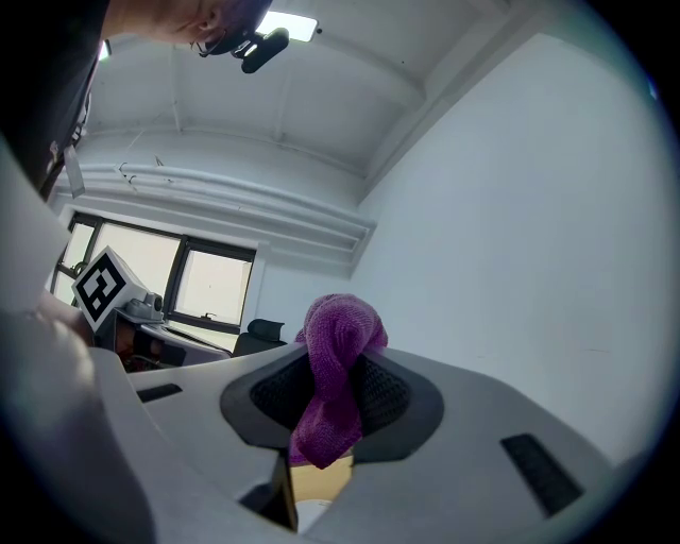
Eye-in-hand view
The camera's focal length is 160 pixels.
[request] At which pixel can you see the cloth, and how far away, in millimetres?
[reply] <335, 373>, 91 mm
